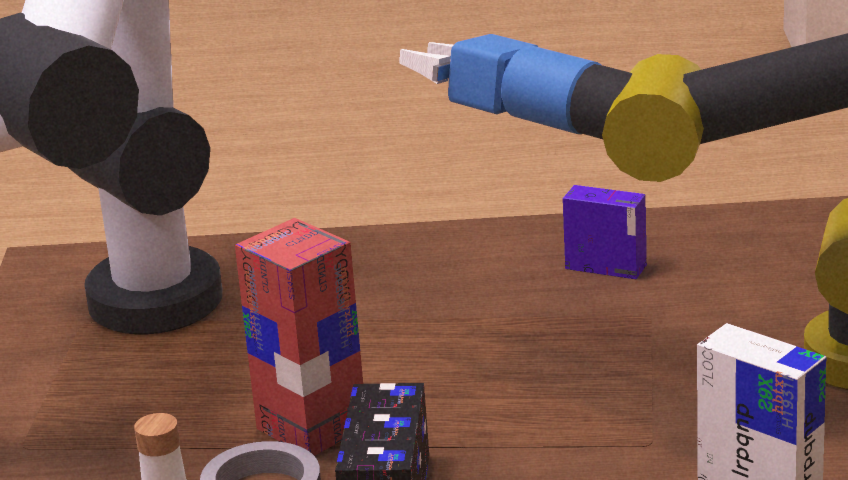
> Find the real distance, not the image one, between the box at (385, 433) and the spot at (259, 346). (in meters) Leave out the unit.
0.17
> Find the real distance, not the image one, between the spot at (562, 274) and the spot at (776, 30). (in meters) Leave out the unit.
2.52
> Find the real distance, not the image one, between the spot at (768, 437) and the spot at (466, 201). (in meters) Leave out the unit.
2.25
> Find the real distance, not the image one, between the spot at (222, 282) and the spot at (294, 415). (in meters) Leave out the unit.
0.35
